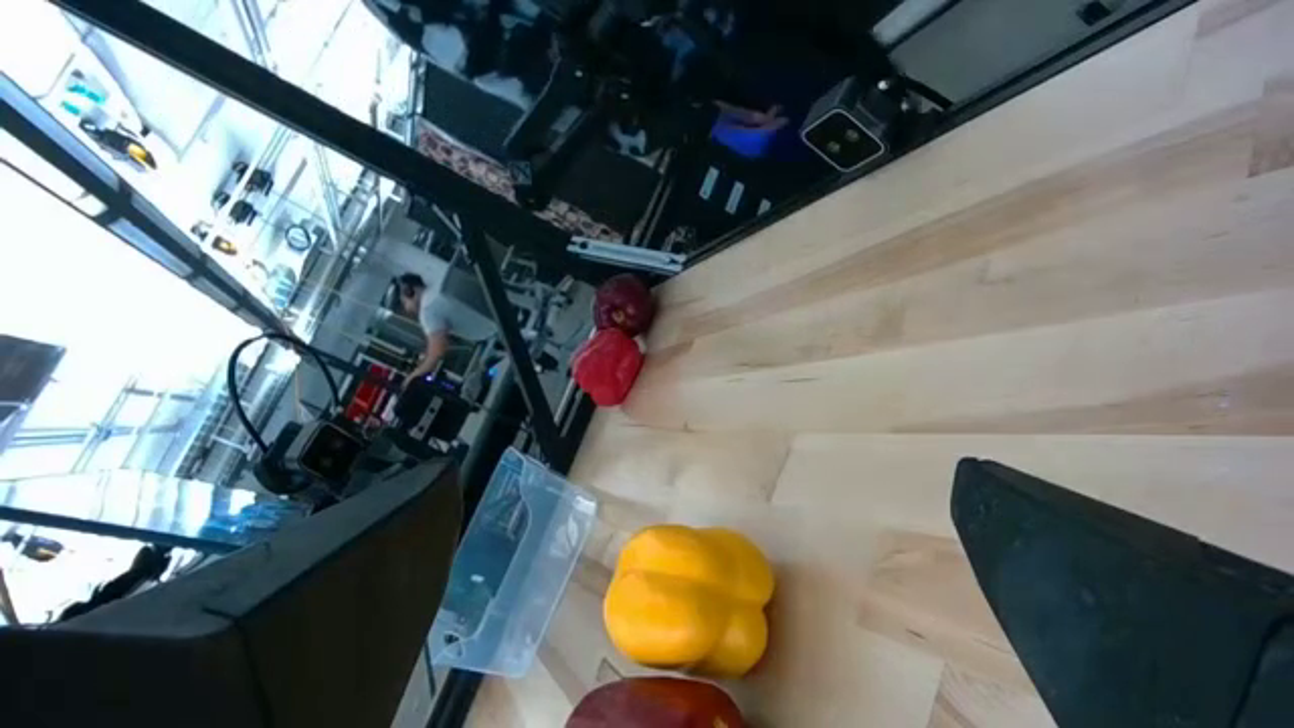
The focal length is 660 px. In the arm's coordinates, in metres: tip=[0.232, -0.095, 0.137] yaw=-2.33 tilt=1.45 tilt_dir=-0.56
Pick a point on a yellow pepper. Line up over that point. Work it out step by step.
Yellow pepper: at (690, 593)
Spot straight below the gripper: below the image
Error right in the image ≈ -0.145 m
Error up in the image ≈ 0.113 m
Image right, in the arm's axes = (cos(yaw), sin(yaw)) = (cos(-2.33), sin(-2.33)) = (-0.688, -0.725)
Image up, in the arm's axes = (-sin(yaw), cos(yaw)) = (0.725, -0.688)
Move = error right × image right + error up × image up = -0.145 × (-0.688, -0.725) + 0.113 × (0.725, -0.688) = (0.182, 0.027) m
Target = tip + move = (0.232, -0.095) + (0.182, 0.027) = (0.414, -0.068) m
Length of the move = √(0.182² + 0.027²) = 0.184 m
Lined up before moving (within 0.02 m)? 0.184 ≥ 0.02, so no
